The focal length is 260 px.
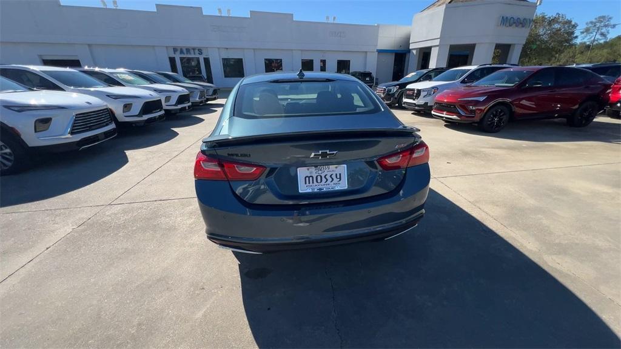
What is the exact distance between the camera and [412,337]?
5.54 ft

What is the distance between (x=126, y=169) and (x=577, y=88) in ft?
36.5

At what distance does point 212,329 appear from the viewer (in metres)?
1.77

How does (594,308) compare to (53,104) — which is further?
(53,104)

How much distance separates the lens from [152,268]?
2.32 m

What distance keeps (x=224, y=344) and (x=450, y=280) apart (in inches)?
70.2

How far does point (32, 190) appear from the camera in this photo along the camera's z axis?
382cm

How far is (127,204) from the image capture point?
3430 mm

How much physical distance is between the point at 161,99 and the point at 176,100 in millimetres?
1474

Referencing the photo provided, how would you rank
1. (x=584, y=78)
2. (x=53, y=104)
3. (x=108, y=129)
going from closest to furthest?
(x=53, y=104) → (x=108, y=129) → (x=584, y=78)

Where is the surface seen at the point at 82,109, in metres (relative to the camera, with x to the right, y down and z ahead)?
(-4.13, -1.18, 4.69)

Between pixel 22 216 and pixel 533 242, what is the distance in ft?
19.0

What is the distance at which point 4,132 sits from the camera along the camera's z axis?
410 centimetres

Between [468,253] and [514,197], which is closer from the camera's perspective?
[468,253]

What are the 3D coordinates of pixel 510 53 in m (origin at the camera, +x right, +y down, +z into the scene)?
(15.52, -9.37, 20.06)

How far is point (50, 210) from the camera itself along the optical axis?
329 cm

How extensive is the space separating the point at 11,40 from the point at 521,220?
30602 millimetres

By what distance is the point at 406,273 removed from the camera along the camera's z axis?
2.22m

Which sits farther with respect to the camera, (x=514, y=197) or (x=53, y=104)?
(x=53, y=104)

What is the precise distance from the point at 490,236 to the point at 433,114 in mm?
5851

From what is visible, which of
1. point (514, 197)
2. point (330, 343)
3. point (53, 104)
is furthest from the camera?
point (53, 104)

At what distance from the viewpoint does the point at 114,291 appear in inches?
82.0

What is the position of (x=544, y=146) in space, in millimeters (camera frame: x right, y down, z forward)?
(5239, -625, 5789)
